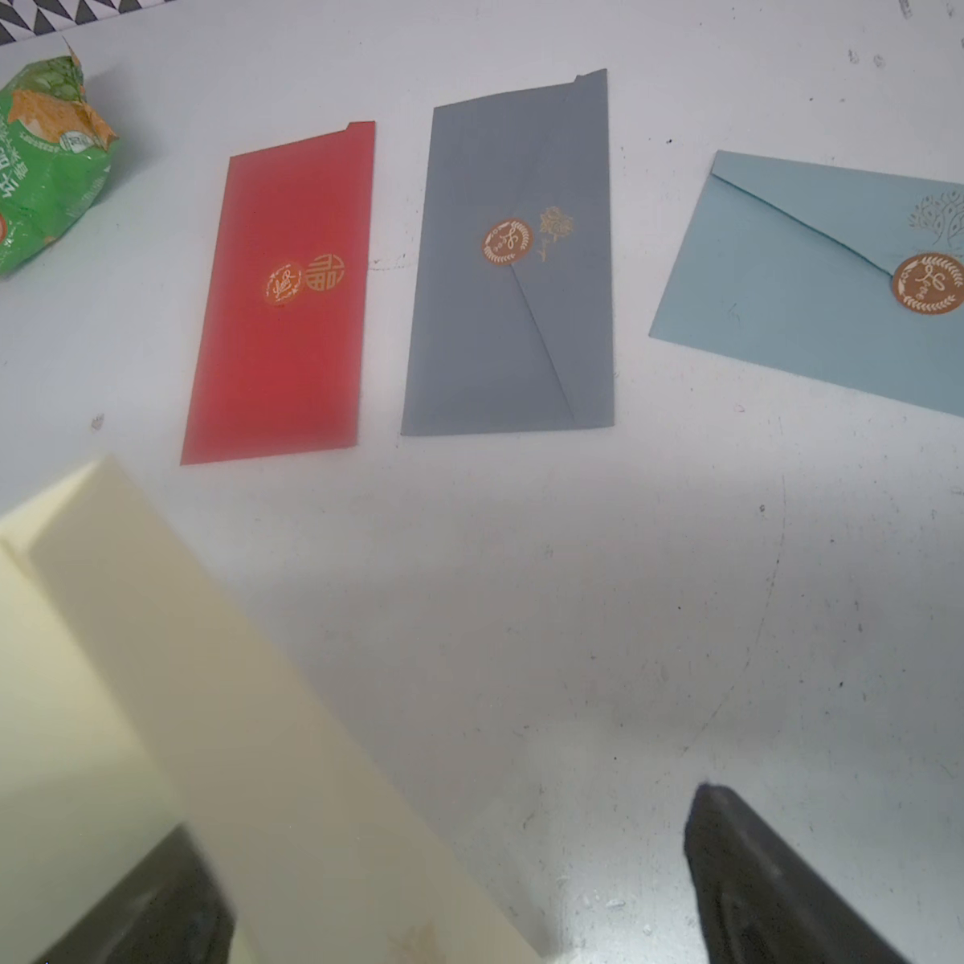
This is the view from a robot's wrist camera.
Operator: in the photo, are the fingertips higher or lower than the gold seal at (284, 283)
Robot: lower
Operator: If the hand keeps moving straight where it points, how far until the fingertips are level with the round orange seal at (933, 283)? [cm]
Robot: 19.5 centimetres
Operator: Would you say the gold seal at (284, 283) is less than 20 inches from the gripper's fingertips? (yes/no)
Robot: yes
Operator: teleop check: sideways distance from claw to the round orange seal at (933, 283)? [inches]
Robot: right by 8.7 inches
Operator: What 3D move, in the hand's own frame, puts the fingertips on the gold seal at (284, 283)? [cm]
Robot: left by 9.9 centimetres / up by 5.2 centimetres / forward by 30.1 centimetres
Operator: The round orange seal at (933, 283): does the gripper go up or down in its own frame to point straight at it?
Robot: up
